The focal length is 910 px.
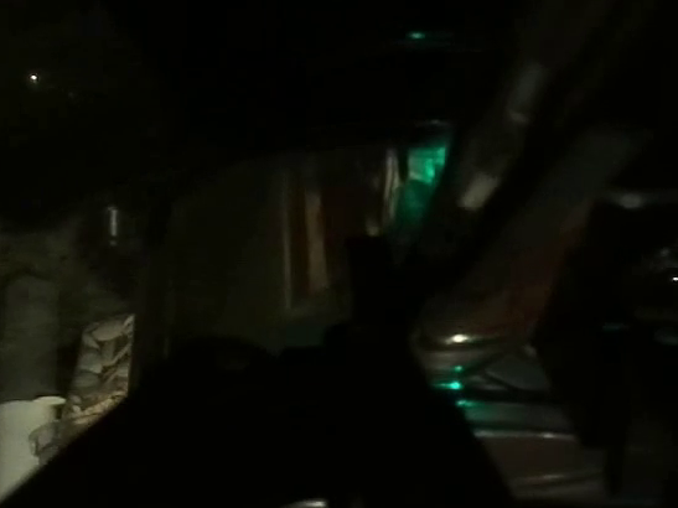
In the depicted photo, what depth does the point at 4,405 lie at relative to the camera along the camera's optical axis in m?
0.564

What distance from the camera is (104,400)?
467mm

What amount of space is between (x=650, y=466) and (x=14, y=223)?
337mm

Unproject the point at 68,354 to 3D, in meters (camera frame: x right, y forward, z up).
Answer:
(-0.156, 0.520, -0.058)

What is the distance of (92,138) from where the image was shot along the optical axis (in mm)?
352

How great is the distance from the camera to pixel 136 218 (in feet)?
1.329

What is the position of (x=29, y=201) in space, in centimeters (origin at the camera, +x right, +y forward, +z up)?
(-13.3, 38.4, 2.3)

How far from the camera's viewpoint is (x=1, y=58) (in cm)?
30.7

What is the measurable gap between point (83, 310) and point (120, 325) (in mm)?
21

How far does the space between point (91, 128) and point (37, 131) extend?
0.068ft

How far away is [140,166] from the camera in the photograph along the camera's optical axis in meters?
0.372

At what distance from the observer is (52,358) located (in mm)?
520

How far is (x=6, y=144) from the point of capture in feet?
1.144

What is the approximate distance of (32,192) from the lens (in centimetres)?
37.9

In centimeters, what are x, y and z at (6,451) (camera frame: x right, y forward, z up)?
(-20.0, 54.7, -11.9)
